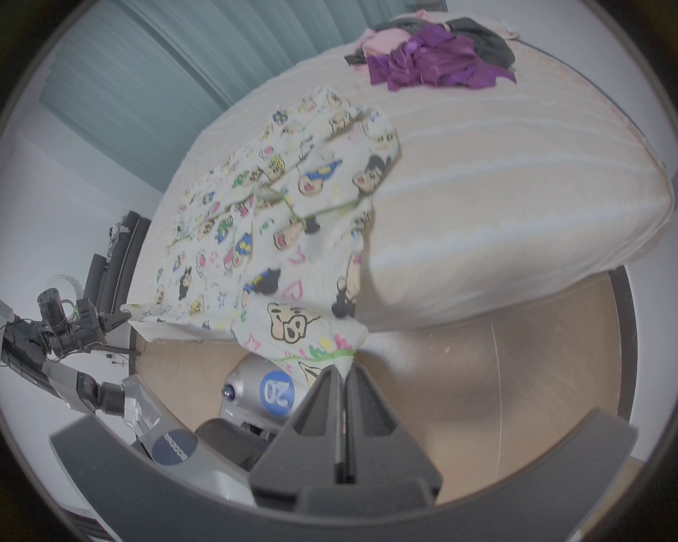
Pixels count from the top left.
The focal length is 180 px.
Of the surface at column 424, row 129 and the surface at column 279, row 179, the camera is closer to the surface at column 424, row 129.
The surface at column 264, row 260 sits 188 millimetres from the camera.
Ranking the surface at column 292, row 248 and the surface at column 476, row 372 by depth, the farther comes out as the surface at column 476, row 372.
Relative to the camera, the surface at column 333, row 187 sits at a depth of 190 millimetres.
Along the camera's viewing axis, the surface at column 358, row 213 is 179 millimetres out.
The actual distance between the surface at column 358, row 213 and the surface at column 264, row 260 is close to 110 millimetres.
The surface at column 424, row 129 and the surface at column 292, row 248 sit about 232 millimetres from each other.
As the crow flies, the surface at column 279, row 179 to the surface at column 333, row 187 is 114 millimetres.
